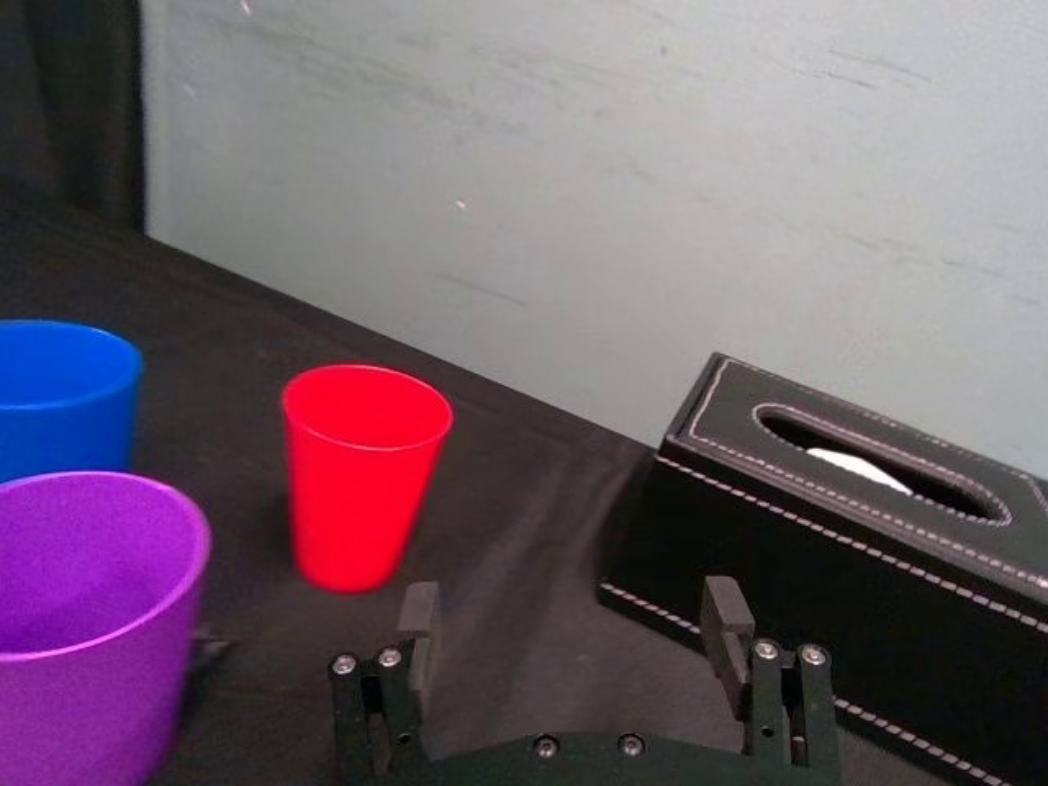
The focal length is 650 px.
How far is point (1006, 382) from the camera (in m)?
0.612
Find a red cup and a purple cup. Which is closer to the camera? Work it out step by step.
Red cup: at (362, 475), depth: about 23.2 cm
Purple cup: at (92, 621), depth: about 20.3 cm
Comparison: 20.3 < 23.2
Closer to the camera: purple cup
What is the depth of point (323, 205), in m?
0.807
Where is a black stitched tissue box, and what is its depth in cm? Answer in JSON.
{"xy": [852, 541], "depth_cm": 24.5}
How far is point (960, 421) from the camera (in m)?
0.639
